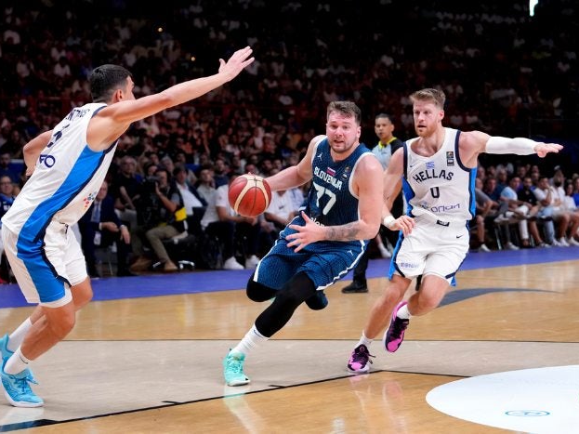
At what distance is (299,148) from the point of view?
17.8 m

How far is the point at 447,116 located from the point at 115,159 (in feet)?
34.4

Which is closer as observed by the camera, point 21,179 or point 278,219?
point 21,179

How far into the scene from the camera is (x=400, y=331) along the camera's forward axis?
616 cm

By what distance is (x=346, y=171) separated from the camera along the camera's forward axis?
19.2 feet

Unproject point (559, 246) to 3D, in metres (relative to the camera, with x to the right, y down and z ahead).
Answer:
(5.13, 0.56, 17.96)

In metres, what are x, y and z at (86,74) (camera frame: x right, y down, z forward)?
(-3.76, -2.64, 17.52)

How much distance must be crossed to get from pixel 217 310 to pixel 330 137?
3.57 meters

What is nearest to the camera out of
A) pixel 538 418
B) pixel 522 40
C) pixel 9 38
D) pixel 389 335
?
pixel 538 418

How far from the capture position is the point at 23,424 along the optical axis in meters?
4.57

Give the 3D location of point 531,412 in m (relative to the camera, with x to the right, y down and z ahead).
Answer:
(1.19, 0.96, 4.65)

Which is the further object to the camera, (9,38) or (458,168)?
(9,38)

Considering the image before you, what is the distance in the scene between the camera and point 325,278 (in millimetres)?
5720

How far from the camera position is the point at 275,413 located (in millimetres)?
4757

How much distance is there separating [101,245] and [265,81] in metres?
8.72

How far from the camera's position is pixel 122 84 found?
5096mm

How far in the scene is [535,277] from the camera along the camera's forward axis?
1211 centimetres

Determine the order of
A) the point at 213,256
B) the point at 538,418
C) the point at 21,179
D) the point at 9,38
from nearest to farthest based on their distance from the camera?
the point at 538,418, the point at 21,179, the point at 213,256, the point at 9,38

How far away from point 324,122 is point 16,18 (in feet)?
20.7

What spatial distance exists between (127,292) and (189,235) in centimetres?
256

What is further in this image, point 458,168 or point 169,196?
point 169,196

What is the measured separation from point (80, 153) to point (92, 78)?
0.47 metres

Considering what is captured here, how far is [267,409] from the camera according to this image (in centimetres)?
484
